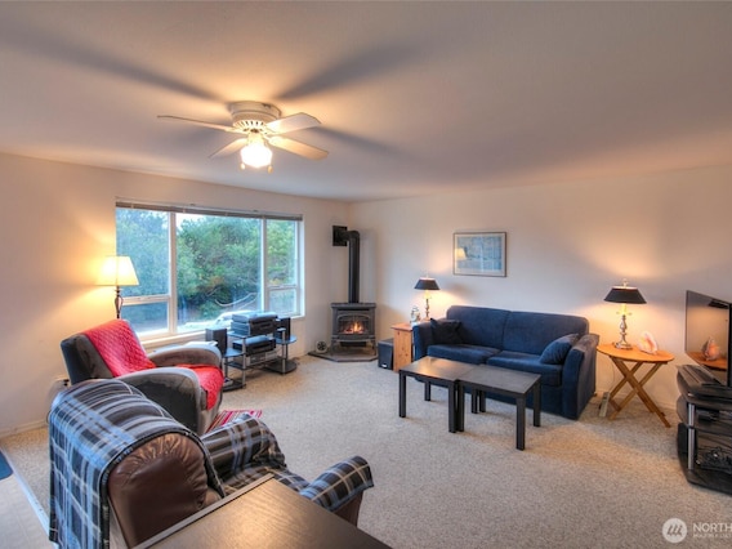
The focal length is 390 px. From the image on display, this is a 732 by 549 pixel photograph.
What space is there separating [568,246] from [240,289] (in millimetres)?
4112

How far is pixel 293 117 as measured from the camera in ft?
6.44

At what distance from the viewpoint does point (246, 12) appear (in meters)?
1.36

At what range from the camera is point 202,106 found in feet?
7.19

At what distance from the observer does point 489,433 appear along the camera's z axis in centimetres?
333

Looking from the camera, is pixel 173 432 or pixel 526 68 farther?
pixel 526 68

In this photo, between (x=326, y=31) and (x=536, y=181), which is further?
(x=536, y=181)

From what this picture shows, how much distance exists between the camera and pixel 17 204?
10.9 ft

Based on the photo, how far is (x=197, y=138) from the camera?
9.27 feet

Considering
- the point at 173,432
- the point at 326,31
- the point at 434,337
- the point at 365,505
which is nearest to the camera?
the point at 173,432

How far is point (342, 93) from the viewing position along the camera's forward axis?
80.1 inches

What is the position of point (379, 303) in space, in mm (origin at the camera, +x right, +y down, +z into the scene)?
(221, 469, 6209)

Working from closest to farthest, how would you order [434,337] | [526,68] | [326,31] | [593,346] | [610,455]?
[326,31] < [526,68] < [610,455] < [593,346] < [434,337]

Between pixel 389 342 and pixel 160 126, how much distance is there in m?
3.67

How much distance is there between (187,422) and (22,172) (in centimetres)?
259

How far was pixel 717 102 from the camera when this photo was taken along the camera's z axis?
2.12 metres

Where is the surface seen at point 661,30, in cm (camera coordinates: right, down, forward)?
(113, -93, 146)

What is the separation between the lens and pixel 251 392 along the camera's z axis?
4325mm

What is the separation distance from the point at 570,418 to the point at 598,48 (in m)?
3.19

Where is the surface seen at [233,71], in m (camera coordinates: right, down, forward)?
(-0.61, -0.94, 1.79)

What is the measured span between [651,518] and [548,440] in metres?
0.98

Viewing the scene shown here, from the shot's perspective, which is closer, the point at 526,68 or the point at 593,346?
the point at 526,68

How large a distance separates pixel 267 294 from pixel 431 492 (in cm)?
362
